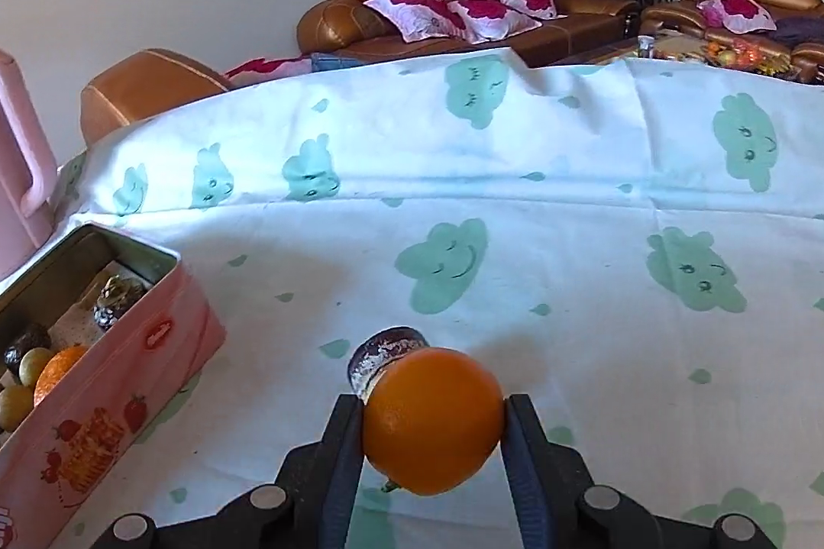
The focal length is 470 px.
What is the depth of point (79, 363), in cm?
14.7
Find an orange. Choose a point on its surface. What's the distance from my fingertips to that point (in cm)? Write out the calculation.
Where the fingertips would meet: at (433, 415), depth ≈ 12.9 cm
Orange: at (434, 413), depth ≈ 10.5 cm
Forward = object depth − fingertip depth = 10.5 − 12.9 = -2.4 cm
Right of the fingertips ≈ 0.0 cm
Down from the fingertips ≈ -0.7 cm
Distance = √(forward² + right² + down²) = √((-2.4)² + 0.0² + (-0.7)²) = 2.5 cm
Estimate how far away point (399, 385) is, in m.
0.110
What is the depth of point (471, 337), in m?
0.193
